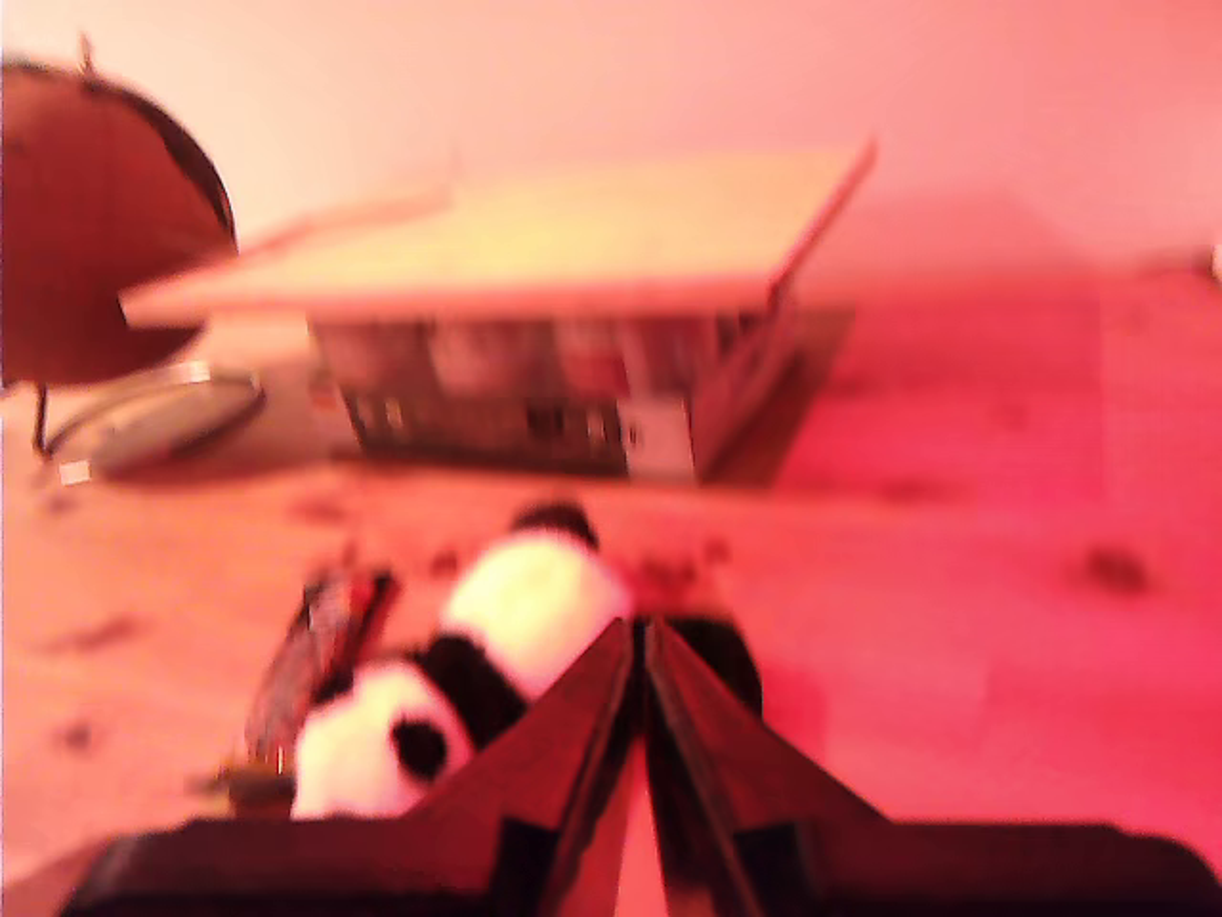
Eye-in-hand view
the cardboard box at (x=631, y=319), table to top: 14.1 centimeters.
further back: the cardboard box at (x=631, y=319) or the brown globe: The brown globe.
